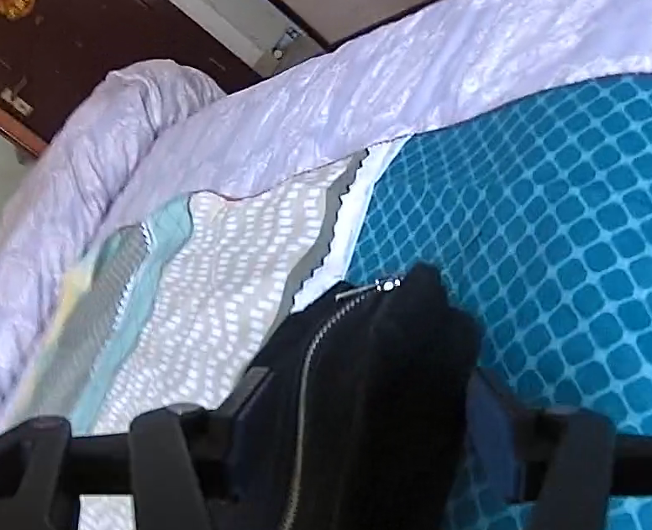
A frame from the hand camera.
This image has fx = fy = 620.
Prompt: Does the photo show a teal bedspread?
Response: Yes

